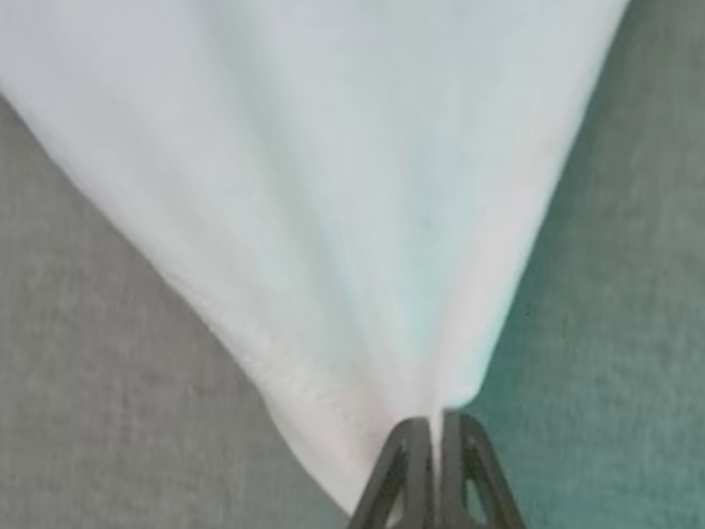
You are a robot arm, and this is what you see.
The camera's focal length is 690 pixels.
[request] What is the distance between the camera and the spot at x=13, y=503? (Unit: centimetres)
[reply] 15.2
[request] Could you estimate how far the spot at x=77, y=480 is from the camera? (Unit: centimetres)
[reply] 14.7
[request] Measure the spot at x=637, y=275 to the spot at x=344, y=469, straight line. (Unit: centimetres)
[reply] 6.1
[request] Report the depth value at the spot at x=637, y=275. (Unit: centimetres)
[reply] 11.6
